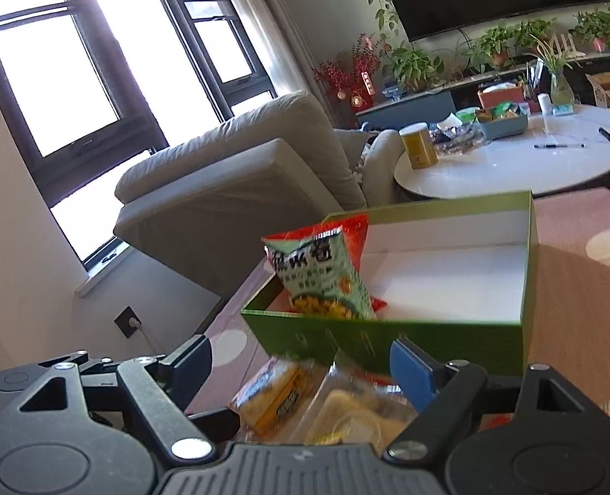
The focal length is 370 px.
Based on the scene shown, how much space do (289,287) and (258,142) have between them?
1.482 ft

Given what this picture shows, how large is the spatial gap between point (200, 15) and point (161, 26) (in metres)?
0.349

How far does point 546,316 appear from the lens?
275mm

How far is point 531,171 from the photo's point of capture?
714mm

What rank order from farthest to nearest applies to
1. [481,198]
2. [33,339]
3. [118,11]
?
[118,11] → [33,339] → [481,198]

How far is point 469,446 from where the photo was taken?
0.053 metres

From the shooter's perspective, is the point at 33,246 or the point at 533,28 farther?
the point at 533,28

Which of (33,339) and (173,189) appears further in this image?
(33,339)

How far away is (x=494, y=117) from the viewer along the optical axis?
3.196 ft

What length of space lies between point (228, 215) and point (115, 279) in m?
0.661

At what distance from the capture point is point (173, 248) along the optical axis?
35.15 inches

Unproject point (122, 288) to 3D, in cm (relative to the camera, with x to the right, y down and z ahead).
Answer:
(-63.1, 14.2, 116.7)

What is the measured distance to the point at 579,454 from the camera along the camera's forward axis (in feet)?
0.144

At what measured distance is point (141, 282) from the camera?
1.240 metres

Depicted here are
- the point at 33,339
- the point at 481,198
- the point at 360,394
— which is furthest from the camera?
the point at 33,339

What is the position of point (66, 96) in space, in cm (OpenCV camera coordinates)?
(-93.5, -60.1, 114.7)

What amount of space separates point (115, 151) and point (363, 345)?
1.367 meters

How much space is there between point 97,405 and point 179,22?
2182mm

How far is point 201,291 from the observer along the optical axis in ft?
4.868

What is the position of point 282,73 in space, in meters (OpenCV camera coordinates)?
(-0.140, -1.129, 2.209)

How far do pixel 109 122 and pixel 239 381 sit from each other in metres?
1.376

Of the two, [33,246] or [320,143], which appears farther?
[33,246]

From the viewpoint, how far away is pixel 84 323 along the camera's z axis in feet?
3.339
